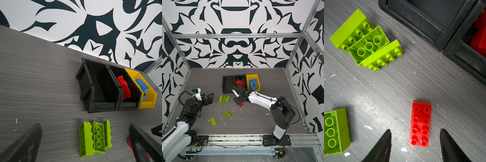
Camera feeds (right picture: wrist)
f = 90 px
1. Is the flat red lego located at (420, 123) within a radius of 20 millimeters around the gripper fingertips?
No.
